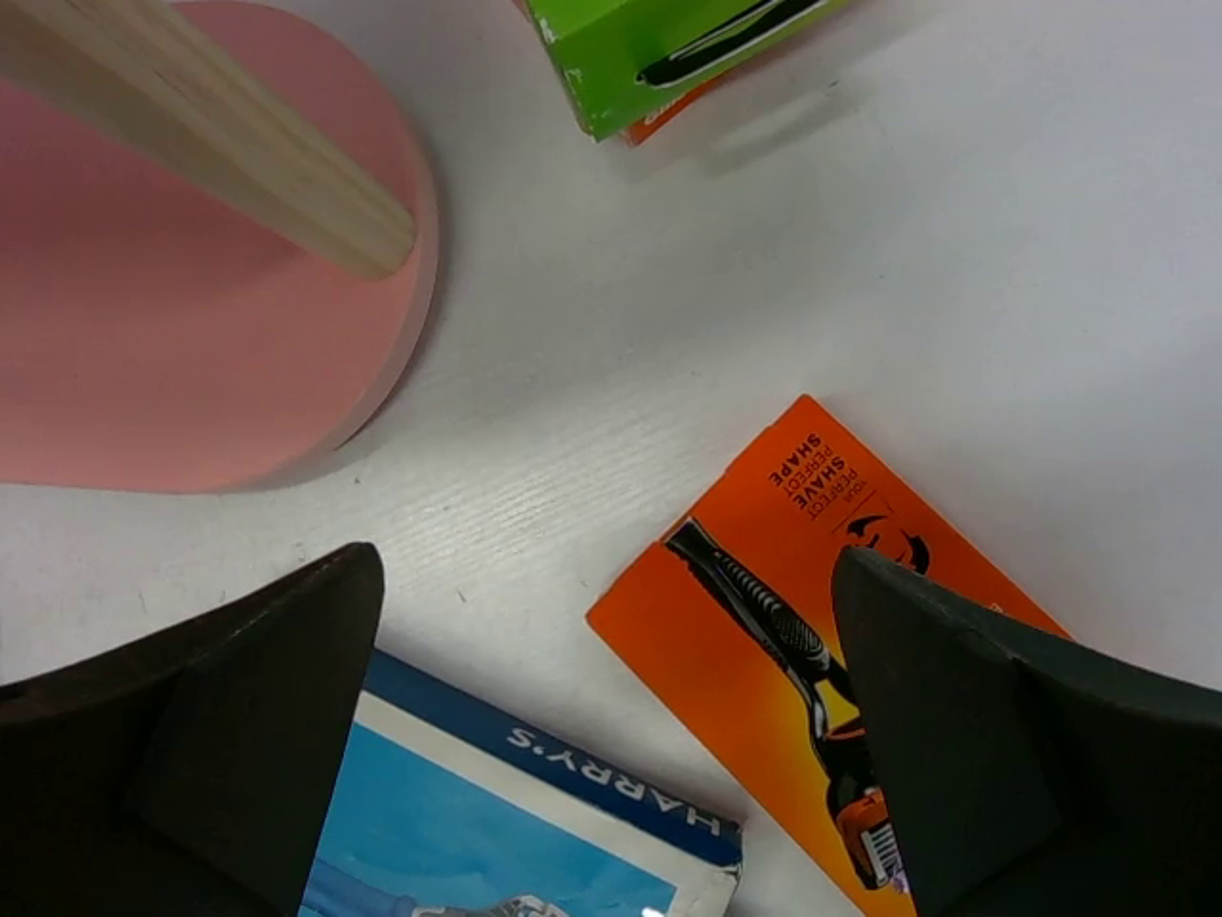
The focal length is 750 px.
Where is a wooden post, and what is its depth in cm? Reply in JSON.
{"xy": [125, 65], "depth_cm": 13.7}
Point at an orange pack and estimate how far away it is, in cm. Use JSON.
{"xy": [718, 616], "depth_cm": 22.9}
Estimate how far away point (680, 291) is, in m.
0.261
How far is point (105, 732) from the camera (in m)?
0.070
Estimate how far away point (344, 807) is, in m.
0.237
